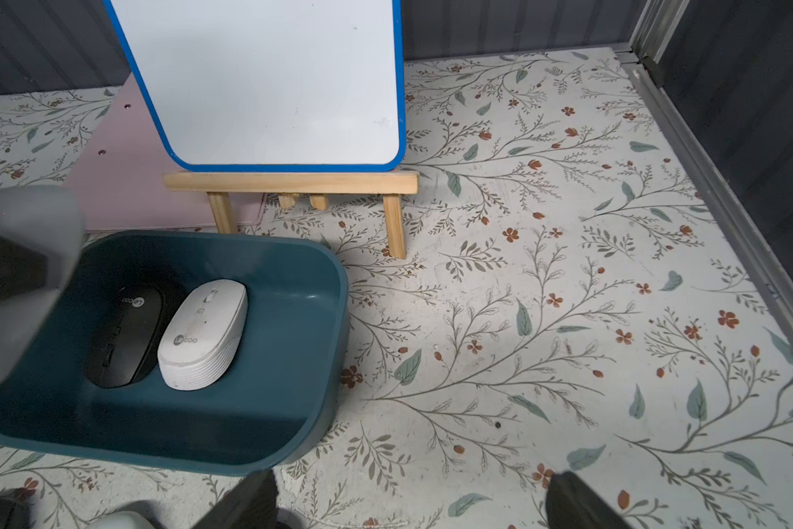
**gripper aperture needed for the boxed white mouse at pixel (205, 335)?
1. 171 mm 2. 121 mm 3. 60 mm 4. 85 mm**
3.

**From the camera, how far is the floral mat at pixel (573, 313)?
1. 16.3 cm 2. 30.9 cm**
2.

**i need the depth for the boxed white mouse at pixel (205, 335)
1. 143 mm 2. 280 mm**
2.

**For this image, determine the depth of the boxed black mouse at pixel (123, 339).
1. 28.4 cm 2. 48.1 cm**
1.

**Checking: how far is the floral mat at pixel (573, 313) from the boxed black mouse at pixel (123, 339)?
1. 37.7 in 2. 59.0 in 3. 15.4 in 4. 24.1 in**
3.

